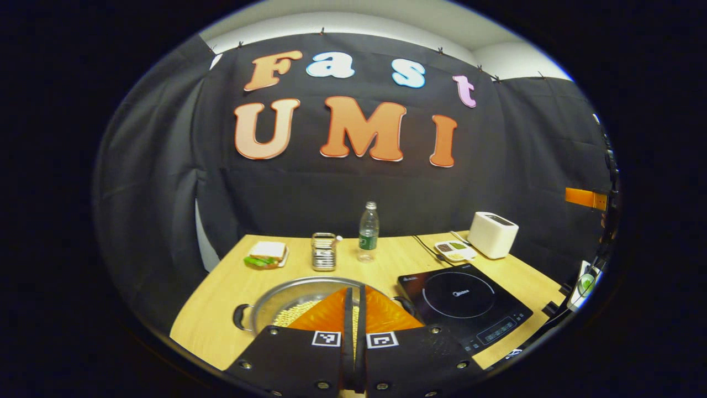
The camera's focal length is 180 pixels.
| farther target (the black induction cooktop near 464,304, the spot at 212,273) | The spot at 212,273. |
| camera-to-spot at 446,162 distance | 78 cm. |
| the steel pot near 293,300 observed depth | 32 cm. |
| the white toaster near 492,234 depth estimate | 50 cm. |
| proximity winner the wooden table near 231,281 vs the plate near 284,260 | The wooden table. |
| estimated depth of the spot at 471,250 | 56 cm. |
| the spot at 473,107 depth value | 69 cm. |
